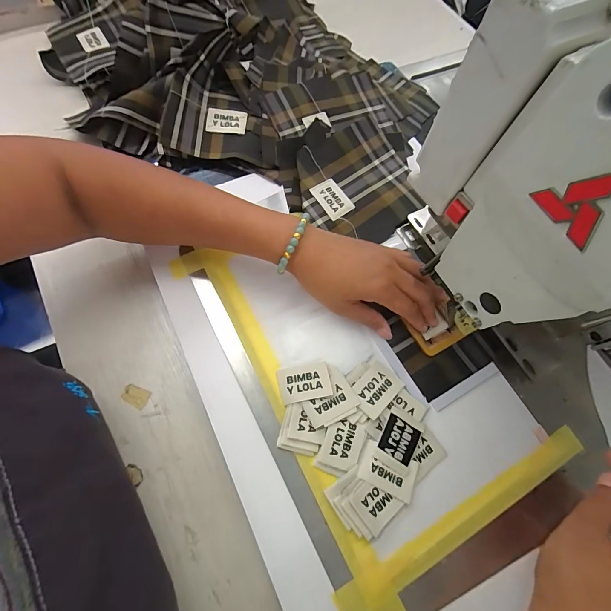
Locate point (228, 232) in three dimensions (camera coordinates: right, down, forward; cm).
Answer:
(-7.0, -6.6, 29.5)

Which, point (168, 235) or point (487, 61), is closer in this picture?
point (487, 61)

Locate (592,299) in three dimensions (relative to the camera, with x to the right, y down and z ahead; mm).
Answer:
(151, -3, 171)

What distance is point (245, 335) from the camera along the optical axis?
1.086 feet

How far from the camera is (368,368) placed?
0.319 m

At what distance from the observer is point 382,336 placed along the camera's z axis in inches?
13.09

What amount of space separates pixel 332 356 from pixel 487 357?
17.0cm

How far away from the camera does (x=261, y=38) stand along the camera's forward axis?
457 millimetres

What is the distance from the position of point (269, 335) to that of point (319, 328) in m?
0.052

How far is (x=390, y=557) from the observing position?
265 mm

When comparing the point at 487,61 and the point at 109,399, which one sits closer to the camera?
the point at 487,61

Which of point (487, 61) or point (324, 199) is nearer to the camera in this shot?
point (487, 61)

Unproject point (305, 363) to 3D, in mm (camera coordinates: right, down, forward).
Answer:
(0, 56, 314)

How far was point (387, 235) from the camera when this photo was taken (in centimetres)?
38.9

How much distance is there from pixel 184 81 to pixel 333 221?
0.241m

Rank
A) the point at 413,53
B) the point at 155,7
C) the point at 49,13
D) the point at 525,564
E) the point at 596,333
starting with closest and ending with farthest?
the point at 525,564 < the point at 596,333 < the point at 155,7 < the point at 49,13 < the point at 413,53

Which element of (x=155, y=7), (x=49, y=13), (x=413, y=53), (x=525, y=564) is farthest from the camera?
(x=413, y=53)

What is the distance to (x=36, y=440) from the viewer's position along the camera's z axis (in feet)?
0.601

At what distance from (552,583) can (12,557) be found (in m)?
0.326

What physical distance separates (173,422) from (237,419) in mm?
61

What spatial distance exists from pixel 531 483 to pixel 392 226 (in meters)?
0.292

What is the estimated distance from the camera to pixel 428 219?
0.384 metres

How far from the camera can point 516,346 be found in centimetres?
33.7
